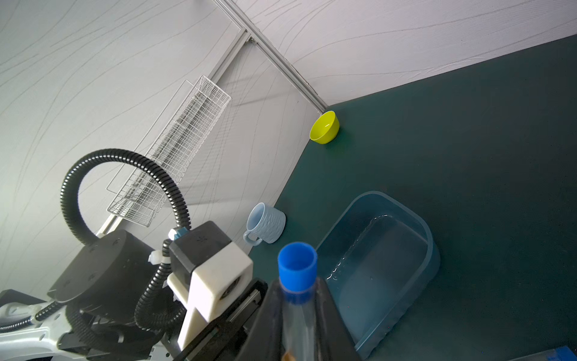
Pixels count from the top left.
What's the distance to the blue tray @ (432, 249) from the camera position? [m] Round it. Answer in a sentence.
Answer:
From the lens, the blue tray @ (432, 249) is about 0.26 m away.
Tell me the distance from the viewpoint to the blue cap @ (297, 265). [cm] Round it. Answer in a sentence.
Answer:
From the lens, the blue cap @ (297, 265) is about 8 cm away.
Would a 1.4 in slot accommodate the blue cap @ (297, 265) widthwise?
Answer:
Yep.
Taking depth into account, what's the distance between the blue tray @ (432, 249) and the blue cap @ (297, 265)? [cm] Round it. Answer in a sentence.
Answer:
The straight-line distance between the blue tray @ (432, 249) and the blue cap @ (297, 265) is 25 cm.
